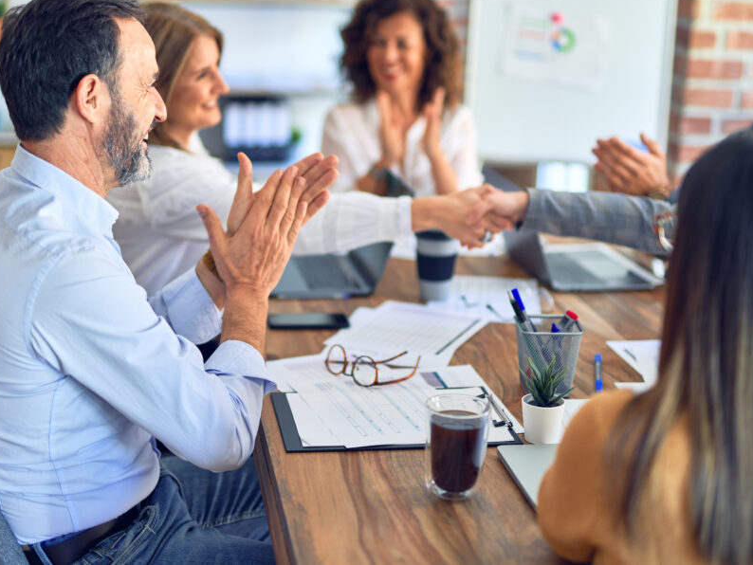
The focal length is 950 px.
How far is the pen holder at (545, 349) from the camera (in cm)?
144.7
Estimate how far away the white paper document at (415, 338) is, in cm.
182.1
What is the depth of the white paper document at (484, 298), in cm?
206.6
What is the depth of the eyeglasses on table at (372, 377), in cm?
161.8
